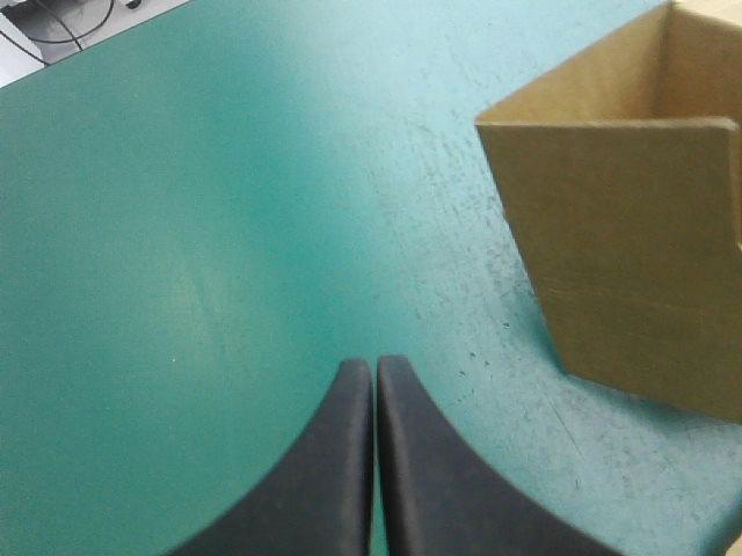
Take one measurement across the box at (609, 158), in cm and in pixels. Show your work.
Actual size ≈ 19.6 cm
Edge pixels: (609, 35), (609, 385)
Size in pixels = 385 − 35 = 350 px
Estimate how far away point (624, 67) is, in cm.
32.7
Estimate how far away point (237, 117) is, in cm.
49.7
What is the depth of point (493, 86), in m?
0.449
